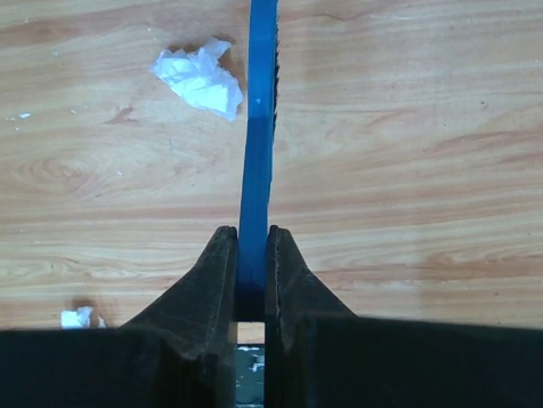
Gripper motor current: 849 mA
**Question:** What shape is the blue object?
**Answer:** It is a long, narrow strip.

**Question:** Pick the nearer of the surface at <32, 238> and the surface at <489, 26>.
**Answer:** The surface at <489, 26>

**Question:** How far away does the scrap at pixel <199, 80> sit from the point where this was shot?
**Answer:** 28.8 cm

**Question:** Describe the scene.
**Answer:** A dark gripper holds a long, thin blue object above a light wood-grain surface. A crumpled white piece that looks like tissue lies near the top, left of the blue object. A smaller white piece sits near the lower left, and a few tiny specks are scattered about.

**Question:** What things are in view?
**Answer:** A dark gripper, a long blue object, crumpled white pieces and a wood-grain surface are in view.

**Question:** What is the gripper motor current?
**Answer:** 849 mA

